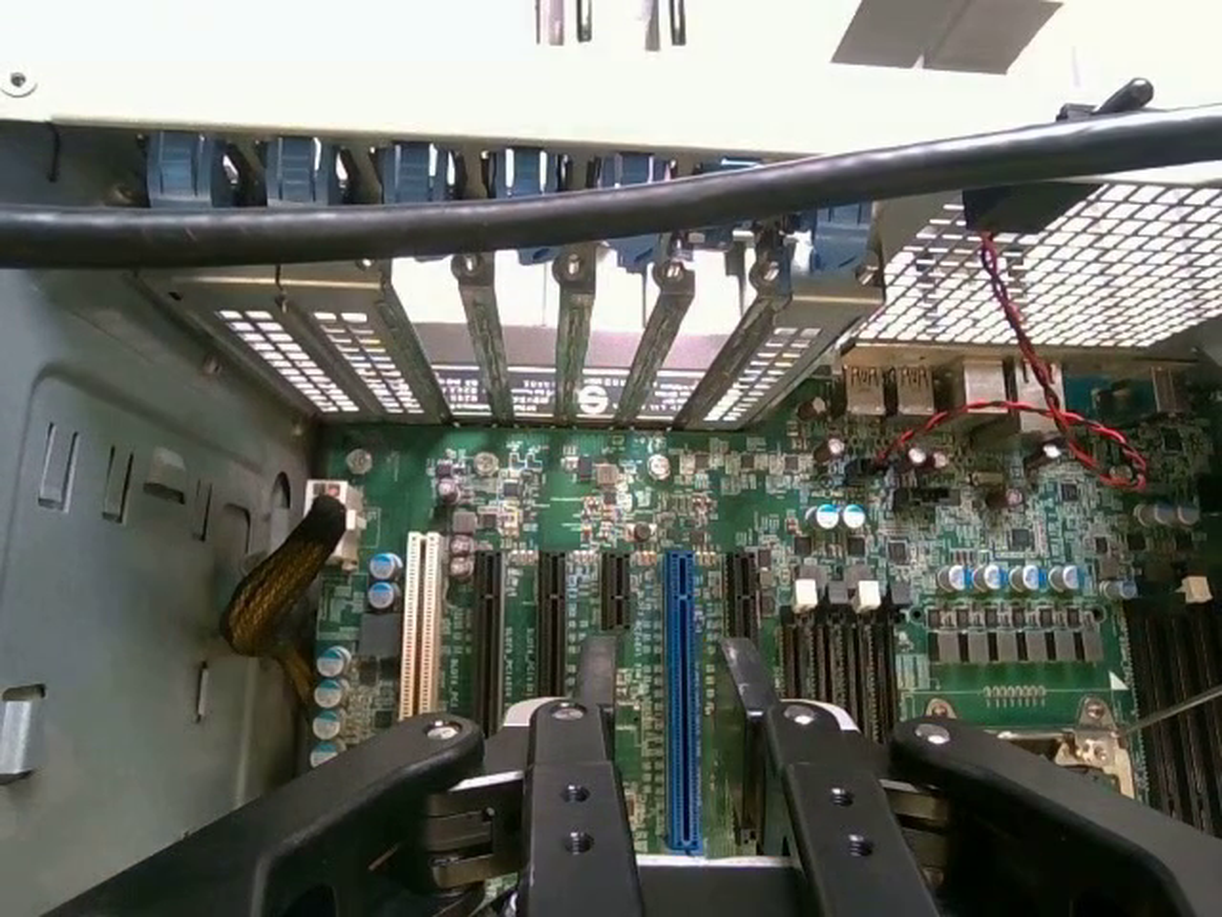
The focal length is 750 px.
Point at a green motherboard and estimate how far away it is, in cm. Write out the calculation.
Position in the image: (913, 631)
Endpoints: (317, 626), (1125, 637)
Span in pixels = √((1125 - 317)² + (637 - 626)²) = 808 px
Physical span ≈ 27.3 cm
Distance from the camera = focal length · physical span / span in pixels = 750 · 27.3 / 808 = 25.3 cm
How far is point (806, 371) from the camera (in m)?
0.200
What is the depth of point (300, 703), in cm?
23.5
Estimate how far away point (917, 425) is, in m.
0.261
